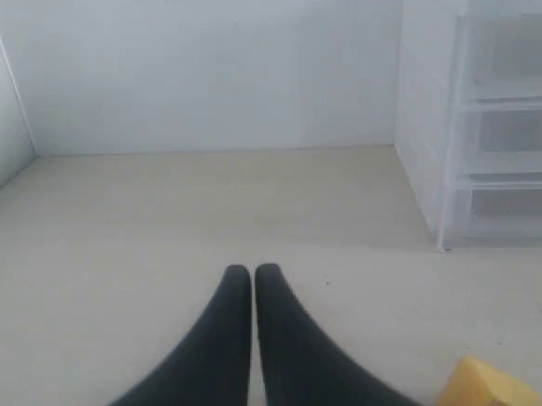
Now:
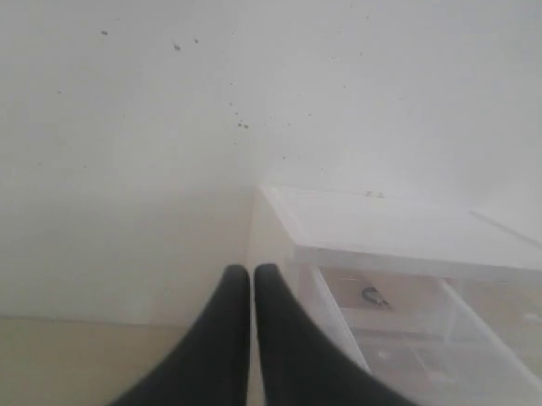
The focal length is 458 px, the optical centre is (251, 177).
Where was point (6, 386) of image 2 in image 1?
[189, 201]
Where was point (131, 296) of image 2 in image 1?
[283, 120]
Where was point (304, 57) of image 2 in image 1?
out of view
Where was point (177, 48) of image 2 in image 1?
out of view
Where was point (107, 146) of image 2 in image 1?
out of view
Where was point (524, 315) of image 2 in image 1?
out of view
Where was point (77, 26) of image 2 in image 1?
out of view
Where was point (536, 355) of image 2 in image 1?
out of view
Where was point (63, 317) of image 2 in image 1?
[225, 148]
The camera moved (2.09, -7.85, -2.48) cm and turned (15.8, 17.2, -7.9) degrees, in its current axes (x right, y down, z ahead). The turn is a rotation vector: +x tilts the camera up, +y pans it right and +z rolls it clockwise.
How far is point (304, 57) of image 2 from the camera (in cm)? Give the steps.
In image 1: out of view, so can't triangulate
Estimated depth ≈ 62.2 cm
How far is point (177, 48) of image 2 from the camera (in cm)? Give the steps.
In image 1: out of view, so can't triangulate
Estimated depth ≈ 60.2 cm
